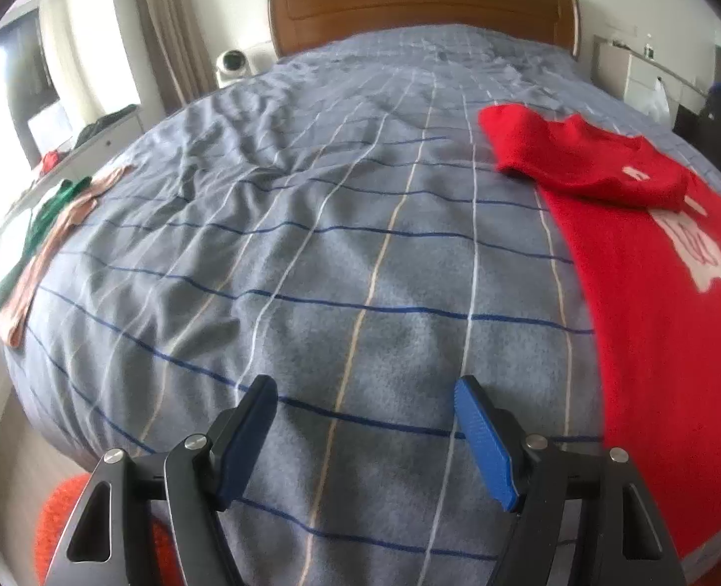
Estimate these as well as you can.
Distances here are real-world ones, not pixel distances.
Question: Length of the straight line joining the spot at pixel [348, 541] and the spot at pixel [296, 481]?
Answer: Roughly 1.2 inches in a straight line.

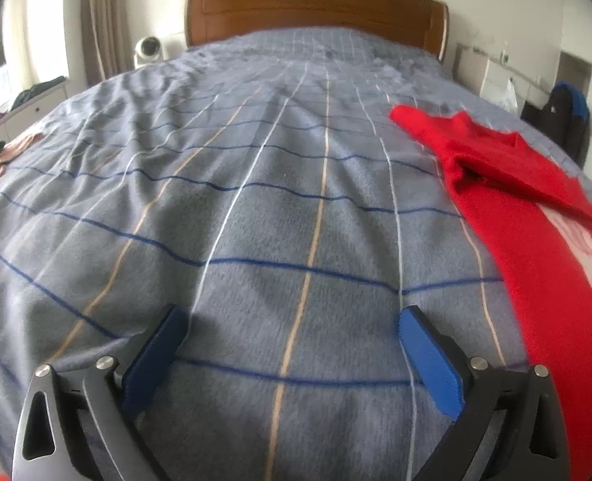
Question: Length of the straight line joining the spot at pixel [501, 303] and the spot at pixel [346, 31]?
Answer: Roughly 59.2 inches in a straight line.

